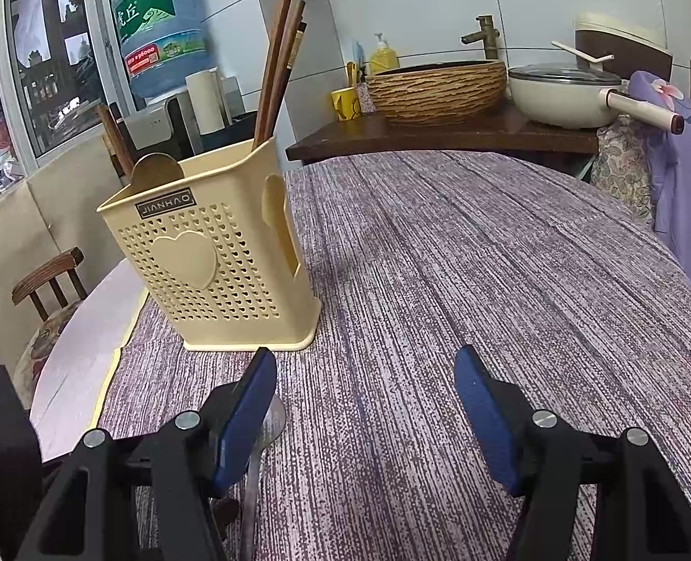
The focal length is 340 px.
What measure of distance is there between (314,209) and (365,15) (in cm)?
94.0

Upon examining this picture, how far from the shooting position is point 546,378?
0.191m

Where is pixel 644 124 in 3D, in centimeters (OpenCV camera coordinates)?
(57.8, -29.6, 42.0)

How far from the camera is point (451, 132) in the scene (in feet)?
2.231

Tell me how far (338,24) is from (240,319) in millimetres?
1201

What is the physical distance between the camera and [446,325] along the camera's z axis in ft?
0.836

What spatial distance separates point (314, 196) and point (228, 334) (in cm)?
30.8

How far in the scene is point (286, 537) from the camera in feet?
0.493

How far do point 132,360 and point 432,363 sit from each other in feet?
0.954

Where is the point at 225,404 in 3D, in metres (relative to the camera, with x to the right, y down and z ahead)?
(-0.033, 0.034, 0.086)

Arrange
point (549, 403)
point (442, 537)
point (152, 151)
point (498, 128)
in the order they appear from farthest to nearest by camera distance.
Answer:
point (152, 151)
point (498, 128)
point (549, 403)
point (442, 537)

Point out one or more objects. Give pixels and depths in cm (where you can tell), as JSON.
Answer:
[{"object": "spoon bowl", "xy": [275, 424], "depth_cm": 21.5}, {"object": "wooden ladle", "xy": [158, 170], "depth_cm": 24.0}, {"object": "holder", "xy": [214, 265], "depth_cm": 22.5}, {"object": "round table", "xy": [476, 248], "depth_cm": 32.2}, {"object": "wooden chair", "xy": [49, 276]}, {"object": "dark side table", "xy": [448, 137], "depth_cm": 67.5}]

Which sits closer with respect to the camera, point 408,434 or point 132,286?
point 408,434

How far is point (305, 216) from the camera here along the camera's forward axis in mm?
466

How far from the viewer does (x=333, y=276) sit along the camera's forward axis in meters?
0.340

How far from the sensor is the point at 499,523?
13.0 cm

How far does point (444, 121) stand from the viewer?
72.3cm

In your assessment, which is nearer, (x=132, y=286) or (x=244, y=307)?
(x=244, y=307)
